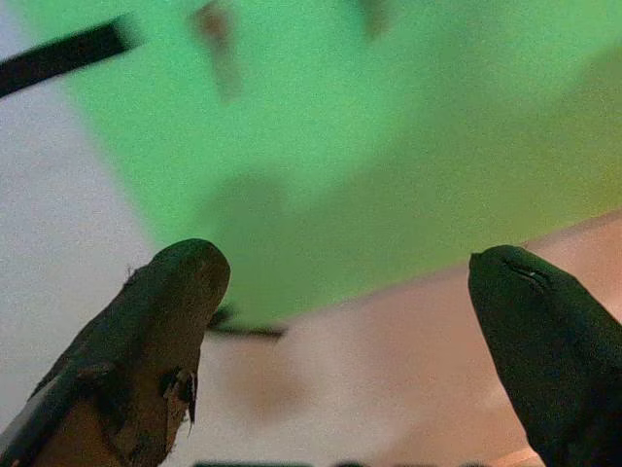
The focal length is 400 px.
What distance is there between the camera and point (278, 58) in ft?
0.769

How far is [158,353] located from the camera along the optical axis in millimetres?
68

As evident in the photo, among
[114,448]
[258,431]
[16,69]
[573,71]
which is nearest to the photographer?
[114,448]

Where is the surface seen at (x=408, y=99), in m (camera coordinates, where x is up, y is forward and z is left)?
(0.088, 0.262, -0.062)

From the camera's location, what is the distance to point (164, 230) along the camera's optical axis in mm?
283

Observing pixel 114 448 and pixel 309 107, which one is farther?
pixel 309 107

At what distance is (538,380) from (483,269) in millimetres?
29

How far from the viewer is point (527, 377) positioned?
0.075m

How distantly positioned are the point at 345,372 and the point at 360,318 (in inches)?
3.09

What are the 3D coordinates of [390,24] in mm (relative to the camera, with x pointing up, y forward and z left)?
(124, 235, -45)

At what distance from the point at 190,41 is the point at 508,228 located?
0.283 meters

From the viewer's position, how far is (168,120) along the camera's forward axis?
0.797ft

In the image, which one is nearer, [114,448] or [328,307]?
[114,448]

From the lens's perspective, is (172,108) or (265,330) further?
(265,330)

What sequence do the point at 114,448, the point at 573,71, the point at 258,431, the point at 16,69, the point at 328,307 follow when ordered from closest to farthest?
the point at 114,448 → the point at 16,69 → the point at 573,71 → the point at 328,307 → the point at 258,431

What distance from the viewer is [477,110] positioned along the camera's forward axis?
0.275 m

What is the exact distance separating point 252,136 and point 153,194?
7.8cm

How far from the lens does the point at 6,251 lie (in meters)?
0.271

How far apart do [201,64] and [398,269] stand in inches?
8.69

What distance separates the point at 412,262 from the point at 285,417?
0.779 ft

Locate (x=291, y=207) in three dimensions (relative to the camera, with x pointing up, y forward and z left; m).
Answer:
(0.018, 0.290, 0.017)

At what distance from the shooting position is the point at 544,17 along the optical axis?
25.1 centimetres

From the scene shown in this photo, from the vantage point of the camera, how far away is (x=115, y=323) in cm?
6.6
